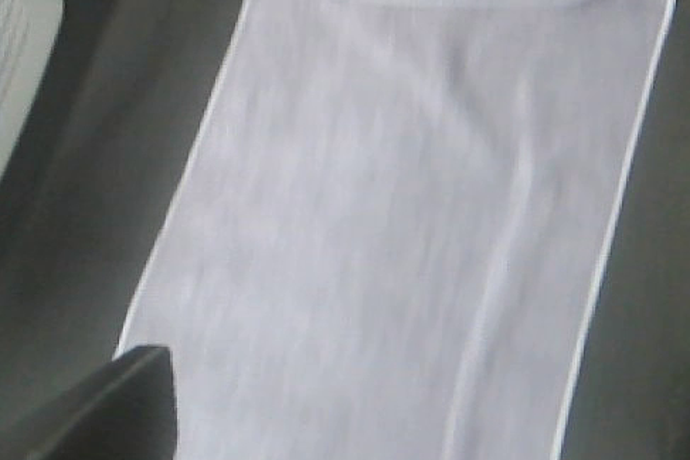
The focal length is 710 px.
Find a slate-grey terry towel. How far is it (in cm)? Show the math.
Pixel: (370, 283)
Edges: (171, 207), (591, 307)
Apparent size = sqrt((591 - 171)^2 + (307 - 207)^2) = 432 px
Actual size ≈ 31.5 cm
Depth = focal length * actual size / apparent size = 710 * 31.5 / 432 = 51.8 cm
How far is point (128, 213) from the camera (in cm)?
54.3
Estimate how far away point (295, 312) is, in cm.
49.8
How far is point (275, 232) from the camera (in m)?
0.516
